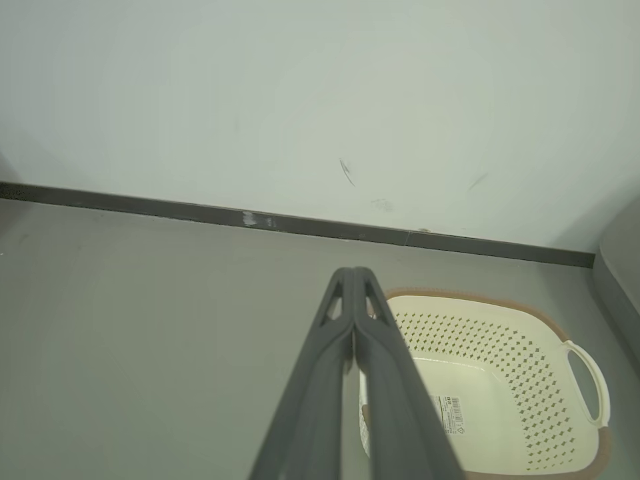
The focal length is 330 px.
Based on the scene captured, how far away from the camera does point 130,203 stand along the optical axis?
0.709 m

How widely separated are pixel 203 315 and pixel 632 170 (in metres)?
0.803

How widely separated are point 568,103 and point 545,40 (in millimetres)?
115

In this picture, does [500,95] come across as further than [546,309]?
No

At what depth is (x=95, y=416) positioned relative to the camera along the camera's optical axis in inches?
17.81

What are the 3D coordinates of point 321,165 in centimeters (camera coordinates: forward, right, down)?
(59.8, 0.2, -13.4)

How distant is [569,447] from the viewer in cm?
35.7

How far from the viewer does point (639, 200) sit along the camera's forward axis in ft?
1.673

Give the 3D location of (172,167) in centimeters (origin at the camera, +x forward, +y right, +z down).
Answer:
(63.5, -27.3, -13.5)

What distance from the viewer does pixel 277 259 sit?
0.660 meters

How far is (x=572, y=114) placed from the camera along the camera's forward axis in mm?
468

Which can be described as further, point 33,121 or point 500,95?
point 33,121

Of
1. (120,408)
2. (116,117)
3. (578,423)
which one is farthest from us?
(116,117)

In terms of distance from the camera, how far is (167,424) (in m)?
0.450

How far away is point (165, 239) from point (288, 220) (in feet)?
0.794

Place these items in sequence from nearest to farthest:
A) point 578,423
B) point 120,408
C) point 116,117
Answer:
point 578,423, point 120,408, point 116,117

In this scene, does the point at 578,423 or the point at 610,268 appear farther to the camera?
the point at 610,268

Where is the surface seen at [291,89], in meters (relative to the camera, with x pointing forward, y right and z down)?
(0.504, -0.044, -0.231)

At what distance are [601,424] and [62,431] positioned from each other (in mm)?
655

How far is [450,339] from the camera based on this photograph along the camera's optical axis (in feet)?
1.620

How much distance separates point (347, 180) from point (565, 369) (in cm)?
45.1

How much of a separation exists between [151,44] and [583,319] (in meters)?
0.889

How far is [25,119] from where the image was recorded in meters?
0.589
